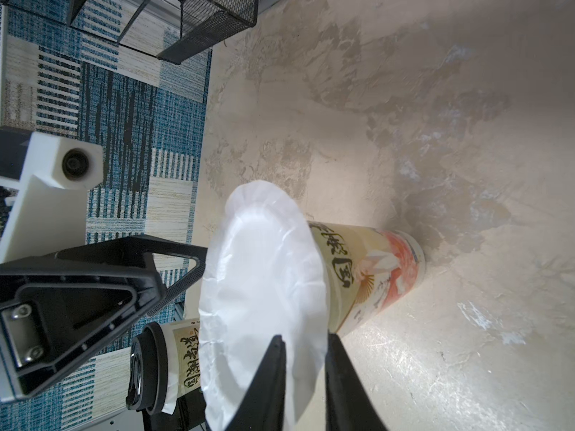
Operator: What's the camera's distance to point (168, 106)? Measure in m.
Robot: Maybe 0.674 meters.
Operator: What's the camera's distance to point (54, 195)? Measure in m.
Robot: Maybe 0.190 meters.
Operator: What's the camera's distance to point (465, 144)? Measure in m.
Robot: Maybe 0.202 meters.
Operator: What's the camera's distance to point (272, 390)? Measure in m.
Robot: Maybe 0.068 meters.
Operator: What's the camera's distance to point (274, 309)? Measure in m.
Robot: Maybe 0.126 meters.
